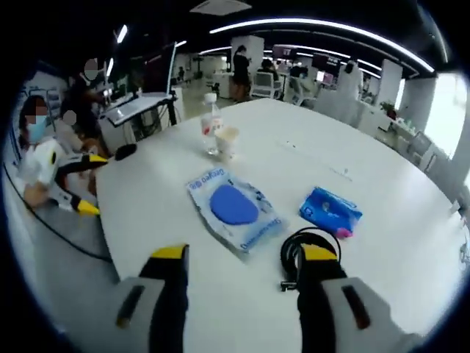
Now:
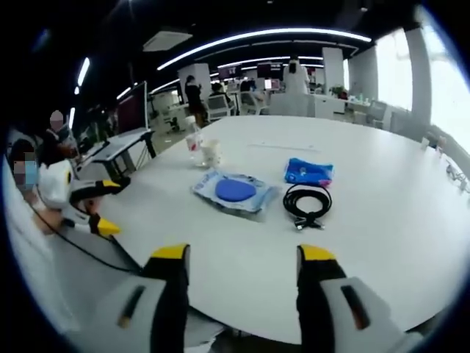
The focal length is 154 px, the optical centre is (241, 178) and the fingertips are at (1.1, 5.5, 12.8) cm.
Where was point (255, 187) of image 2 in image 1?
[258, 210]
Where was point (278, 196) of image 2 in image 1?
[281, 235]
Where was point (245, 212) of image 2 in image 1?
[232, 245]
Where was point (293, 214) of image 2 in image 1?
[285, 270]
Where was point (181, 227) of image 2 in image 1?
[158, 232]
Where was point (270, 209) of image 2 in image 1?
[263, 250]
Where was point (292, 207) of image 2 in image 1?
[288, 261]
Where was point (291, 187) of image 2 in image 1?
[301, 229]
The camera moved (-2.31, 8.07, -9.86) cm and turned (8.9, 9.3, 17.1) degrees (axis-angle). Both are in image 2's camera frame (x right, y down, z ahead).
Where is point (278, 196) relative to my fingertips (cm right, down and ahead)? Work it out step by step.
Match in image 1: (281, 235)
Lens distortion: small
Corrected for the turn = (281, 235) rotated by (-8.9, -9.3, -17.1) degrees = (276, 249)
Parallax in y = 249 - 196 = 53 px
Pixels from centre = 249 - 178 = 71 px
Depth = (focal length * move down - pixels from centre * move ahead) / parallax = (154 * 8.07 - 71 * (-9.86)) / 53 = (1242.78 - (-700.06)) / 53 = 1942.84 / 53 = 36.7 cm
Right of the camera: about 9.1 cm
Down from the camera: about 4.5 cm
From the fingertips = (right, down, depth) - fingertips = (9.1, 4.5, 36.7) - (1.1, 5.5, 12.8) = (8.0, -1.0, 23.9) cm
Would closing now pinch that exact spot? no
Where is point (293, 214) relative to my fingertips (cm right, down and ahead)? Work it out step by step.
Match in image 1: (285, 270)
Lens distortion: too large to triangulate
Estimated depth: about 28.6 cm
Right of the camera: about 10.3 cm
Down from the camera: about 7.1 cm
From the fingertips = (right, down, depth) - fingertips = (10.3, 7.1, 28.6) - (1.1, 5.5, 12.8) = (9.2, 1.6, 15.8) cm
Would closing now pinch that exact spot? no
